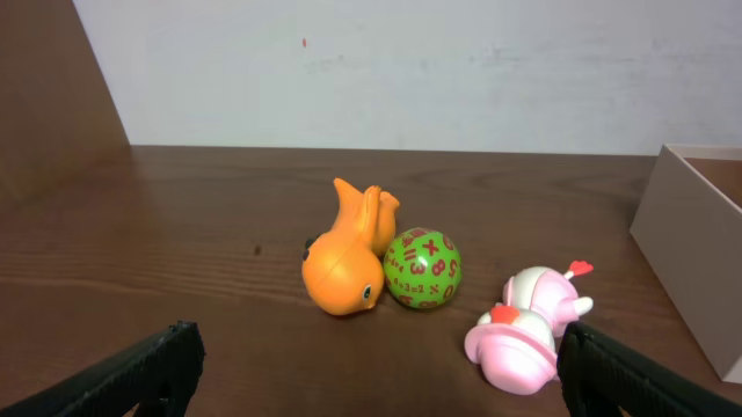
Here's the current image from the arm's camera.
how to center the jaws on the pink-and-white toy @ (508, 343)? left or right, up or down, how much
Reply in plain English.

3.5 inches to the right and 4.5 inches down in the gripper's own frame.

Give me the range from the camera to the orange toy @ (341, 268). Tell me briefly.

Approximately 11.6 inches.

In 3D, how far are the fingertips from the green ball @ (421, 258)? Tell me briefly.

Something like 8.0 inches.

